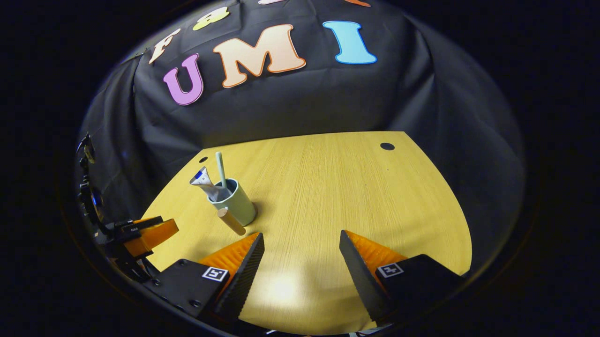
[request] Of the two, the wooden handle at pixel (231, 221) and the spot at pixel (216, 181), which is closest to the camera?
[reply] the wooden handle at pixel (231, 221)
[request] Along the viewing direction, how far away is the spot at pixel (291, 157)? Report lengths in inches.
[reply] 20.0in
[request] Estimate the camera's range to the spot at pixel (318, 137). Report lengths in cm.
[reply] 59.4cm
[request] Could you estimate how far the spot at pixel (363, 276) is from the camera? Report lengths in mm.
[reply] 70mm
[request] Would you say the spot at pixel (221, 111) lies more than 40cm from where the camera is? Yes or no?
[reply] yes
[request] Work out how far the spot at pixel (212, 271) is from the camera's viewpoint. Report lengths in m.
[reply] 0.061m
